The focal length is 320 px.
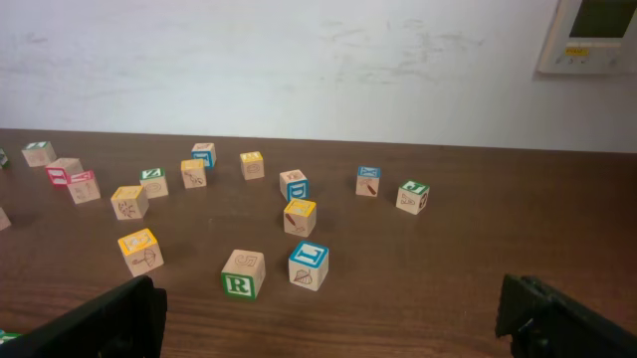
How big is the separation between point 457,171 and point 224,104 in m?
0.434

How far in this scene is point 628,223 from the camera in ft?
1.354

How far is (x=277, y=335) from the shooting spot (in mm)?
268

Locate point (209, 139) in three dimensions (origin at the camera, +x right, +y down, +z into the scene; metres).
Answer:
(-0.208, -0.075, 0.634)

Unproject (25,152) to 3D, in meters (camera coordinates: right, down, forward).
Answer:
(-0.463, -0.040, 0.510)

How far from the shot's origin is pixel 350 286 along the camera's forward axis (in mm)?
315

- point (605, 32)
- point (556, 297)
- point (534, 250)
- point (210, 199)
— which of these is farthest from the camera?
point (605, 32)

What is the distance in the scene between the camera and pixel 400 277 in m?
0.326

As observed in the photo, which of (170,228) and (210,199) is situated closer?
(170,228)

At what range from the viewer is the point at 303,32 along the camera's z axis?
0.540 meters

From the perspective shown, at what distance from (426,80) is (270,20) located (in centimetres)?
28.6

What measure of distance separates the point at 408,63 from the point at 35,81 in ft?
2.293

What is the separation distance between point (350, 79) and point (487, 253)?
0.361 m

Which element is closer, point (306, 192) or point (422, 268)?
point (422, 268)

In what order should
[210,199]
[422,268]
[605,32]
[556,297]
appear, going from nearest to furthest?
[556,297] < [422,268] < [210,199] < [605,32]

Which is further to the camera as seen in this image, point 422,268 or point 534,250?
point 534,250

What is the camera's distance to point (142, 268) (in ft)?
1.065

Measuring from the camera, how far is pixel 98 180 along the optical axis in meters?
0.487

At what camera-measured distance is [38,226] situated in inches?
15.32

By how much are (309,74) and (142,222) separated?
1.179 feet

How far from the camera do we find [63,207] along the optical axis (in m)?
0.425

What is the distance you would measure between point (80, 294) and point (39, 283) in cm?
5.0

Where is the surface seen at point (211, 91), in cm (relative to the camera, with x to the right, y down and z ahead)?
(-19.4, -16.0, 60.1)
